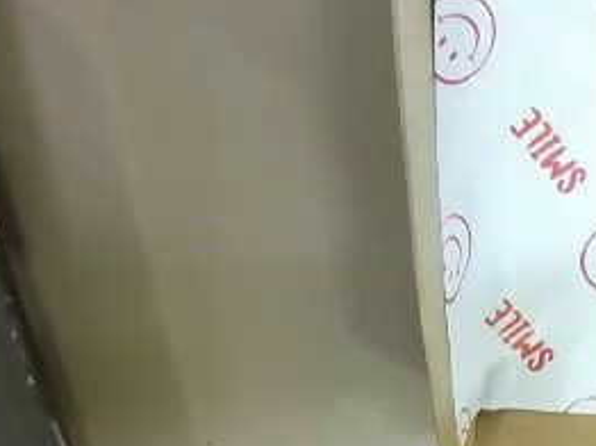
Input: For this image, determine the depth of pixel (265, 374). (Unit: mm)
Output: 195
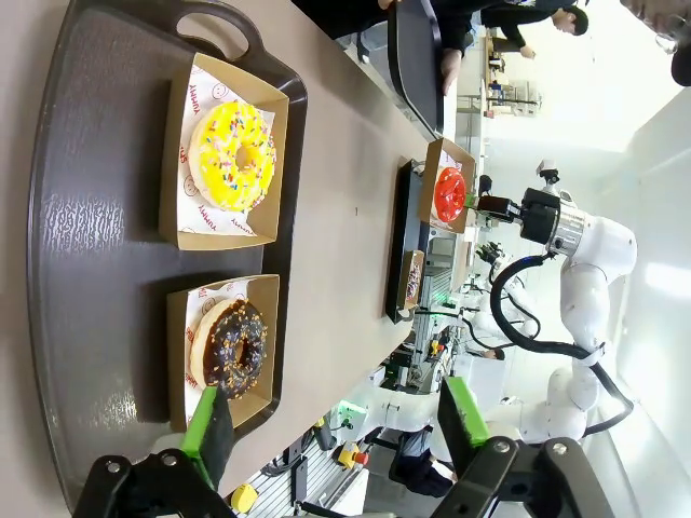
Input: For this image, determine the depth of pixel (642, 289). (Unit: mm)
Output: 2953
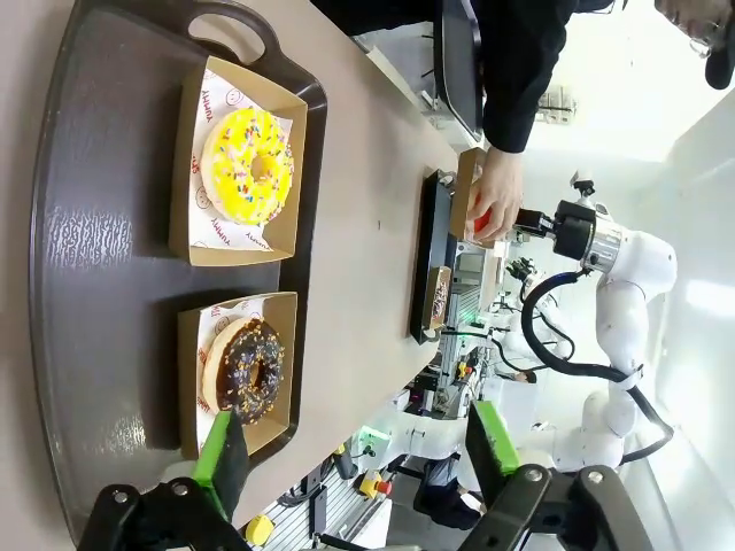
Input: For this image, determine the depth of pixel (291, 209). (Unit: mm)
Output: 370
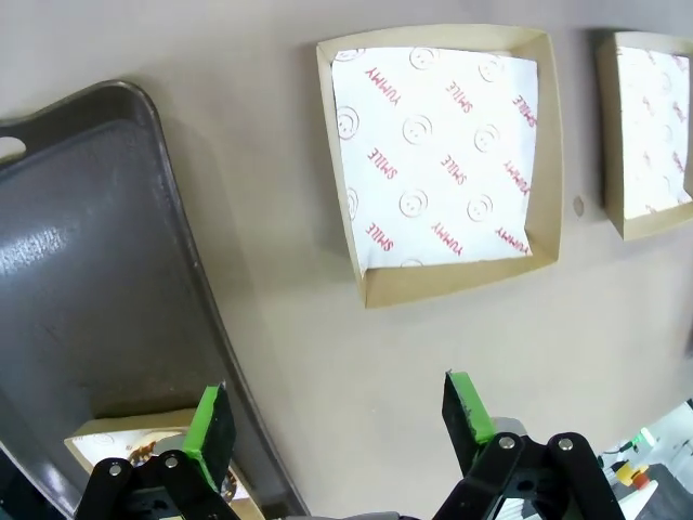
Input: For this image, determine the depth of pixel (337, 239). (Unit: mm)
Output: 235
